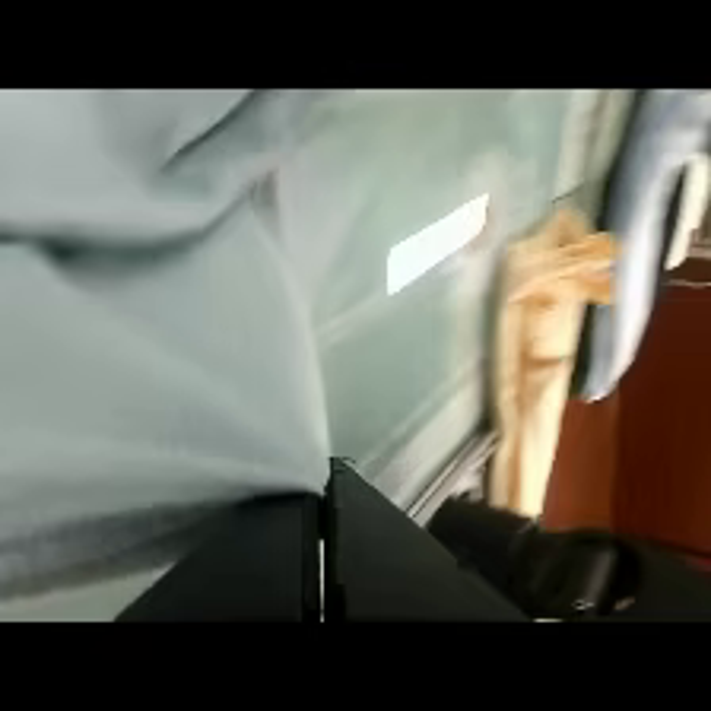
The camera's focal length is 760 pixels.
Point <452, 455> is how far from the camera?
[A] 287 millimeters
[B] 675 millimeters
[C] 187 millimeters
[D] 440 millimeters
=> B
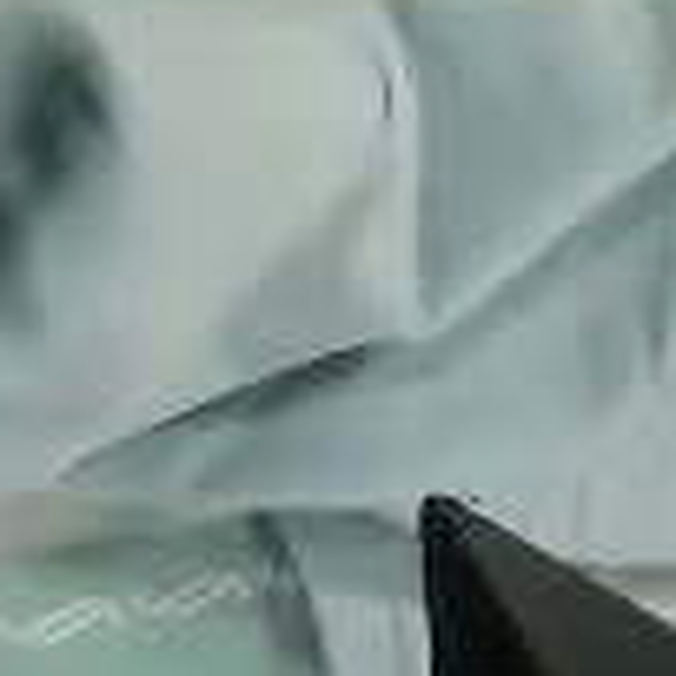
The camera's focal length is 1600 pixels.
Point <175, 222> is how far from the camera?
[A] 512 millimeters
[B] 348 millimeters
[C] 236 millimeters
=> B
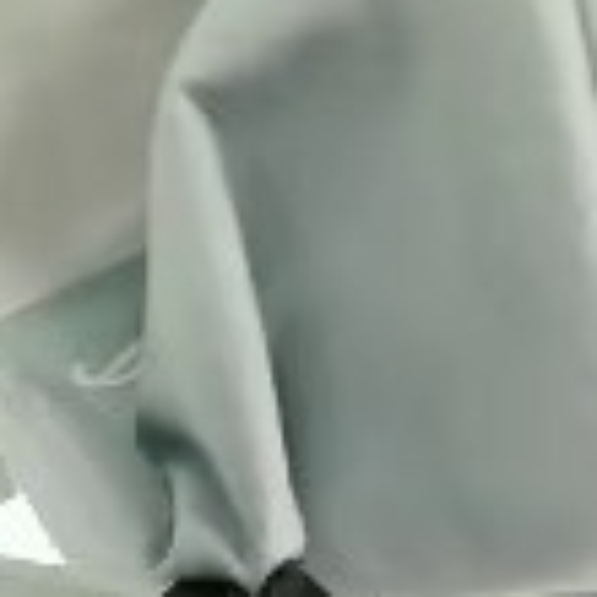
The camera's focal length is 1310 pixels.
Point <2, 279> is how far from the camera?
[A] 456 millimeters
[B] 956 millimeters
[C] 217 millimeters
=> C
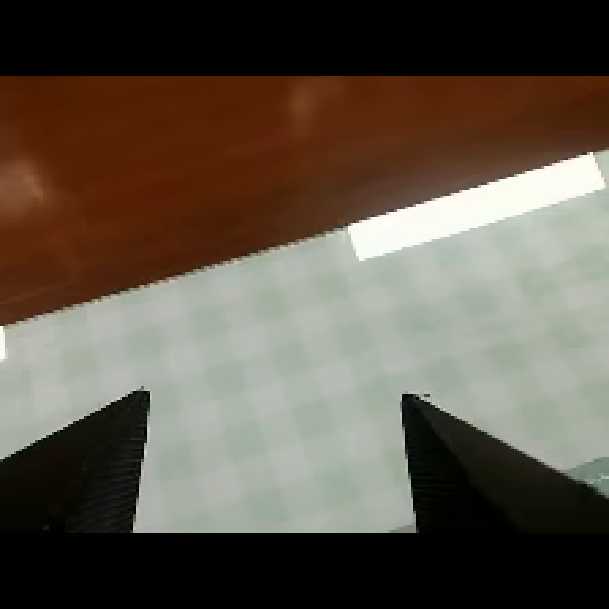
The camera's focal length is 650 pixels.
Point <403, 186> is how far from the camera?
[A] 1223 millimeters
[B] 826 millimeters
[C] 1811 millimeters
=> B
